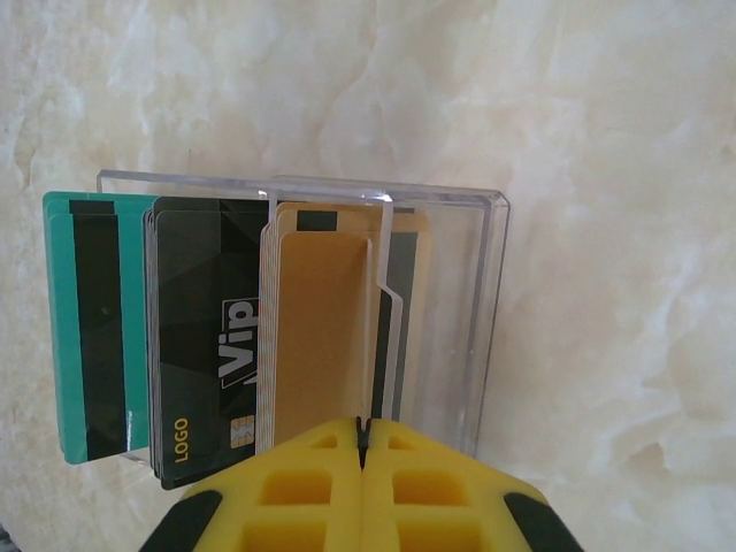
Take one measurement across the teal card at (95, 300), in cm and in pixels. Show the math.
Physical span ≈ 9.0 cm
Edge pixels: (91, 458), (99, 193)
Span in pixels = √((99 − 91)² + (458 − 193)²) = 265 px
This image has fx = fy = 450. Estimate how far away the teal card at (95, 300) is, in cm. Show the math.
Depth = focal length × physical span ÷ span in pixels = 450 × 9.0 ÷ 265 = 15.3 cm
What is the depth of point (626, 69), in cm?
11.9
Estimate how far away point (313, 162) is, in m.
0.177
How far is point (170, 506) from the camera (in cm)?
26.8
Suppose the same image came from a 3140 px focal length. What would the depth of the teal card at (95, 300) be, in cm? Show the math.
Depth = focal length × physical span ÷ span in pixels = 3140 × 9.0 ÷ 265 = 106.6 cm
